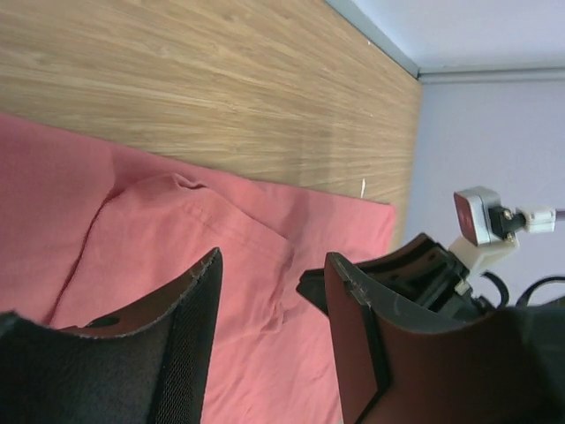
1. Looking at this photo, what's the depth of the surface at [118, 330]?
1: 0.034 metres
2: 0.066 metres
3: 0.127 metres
2: 0.066 metres
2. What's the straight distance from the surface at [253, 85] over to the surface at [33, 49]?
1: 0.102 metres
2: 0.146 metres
2: 0.146 metres
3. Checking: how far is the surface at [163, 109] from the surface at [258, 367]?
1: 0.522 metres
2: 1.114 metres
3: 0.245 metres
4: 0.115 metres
3: 0.245 metres
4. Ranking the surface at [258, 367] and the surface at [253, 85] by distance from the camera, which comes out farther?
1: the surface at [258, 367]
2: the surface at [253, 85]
1: the surface at [258, 367]
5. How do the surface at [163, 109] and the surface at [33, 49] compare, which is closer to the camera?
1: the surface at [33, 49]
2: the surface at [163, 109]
1: the surface at [33, 49]
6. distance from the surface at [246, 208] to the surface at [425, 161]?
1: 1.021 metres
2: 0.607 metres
2: 0.607 metres
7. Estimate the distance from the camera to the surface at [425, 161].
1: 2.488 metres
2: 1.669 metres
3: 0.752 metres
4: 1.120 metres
3: 0.752 metres
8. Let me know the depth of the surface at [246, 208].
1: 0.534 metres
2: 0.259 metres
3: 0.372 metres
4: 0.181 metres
2: 0.259 metres
